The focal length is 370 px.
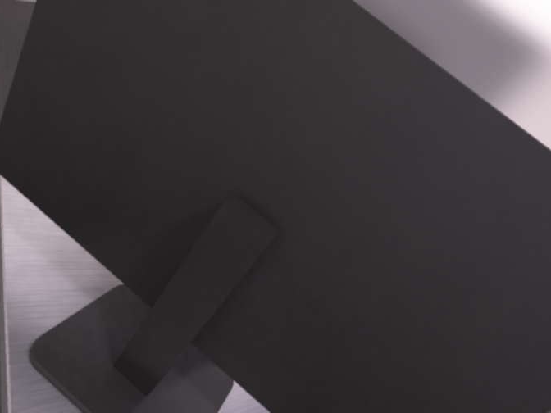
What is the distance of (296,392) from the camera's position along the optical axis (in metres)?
0.397

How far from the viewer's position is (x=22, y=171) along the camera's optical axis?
1.439ft

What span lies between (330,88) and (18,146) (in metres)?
0.367

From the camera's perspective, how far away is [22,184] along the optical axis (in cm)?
44.5

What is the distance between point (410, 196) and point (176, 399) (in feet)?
1.223

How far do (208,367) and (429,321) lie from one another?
1.059 feet

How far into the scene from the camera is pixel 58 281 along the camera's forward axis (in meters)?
0.497

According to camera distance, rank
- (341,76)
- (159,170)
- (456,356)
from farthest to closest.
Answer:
(159,170)
(456,356)
(341,76)

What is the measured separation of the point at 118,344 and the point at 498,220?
0.445 meters

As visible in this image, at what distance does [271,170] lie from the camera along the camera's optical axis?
335mm

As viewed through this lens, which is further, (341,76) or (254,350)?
(254,350)

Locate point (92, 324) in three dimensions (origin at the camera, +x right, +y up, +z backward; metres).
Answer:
(-0.231, -0.148, -0.468)

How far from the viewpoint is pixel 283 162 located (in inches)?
12.97

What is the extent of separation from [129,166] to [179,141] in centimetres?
6.9

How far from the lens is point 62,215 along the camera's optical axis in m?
0.437

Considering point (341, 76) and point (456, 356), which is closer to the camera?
point (341, 76)

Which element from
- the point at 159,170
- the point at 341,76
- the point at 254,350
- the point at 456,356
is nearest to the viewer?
the point at 341,76

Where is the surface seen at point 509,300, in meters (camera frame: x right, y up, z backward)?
(0.191, -0.077, -0.299)

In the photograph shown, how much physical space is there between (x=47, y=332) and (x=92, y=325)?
0.050m

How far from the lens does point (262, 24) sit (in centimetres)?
30.2

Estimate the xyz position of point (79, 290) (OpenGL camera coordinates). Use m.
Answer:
(-0.267, -0.114, -0.504)

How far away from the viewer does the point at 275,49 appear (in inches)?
11.98
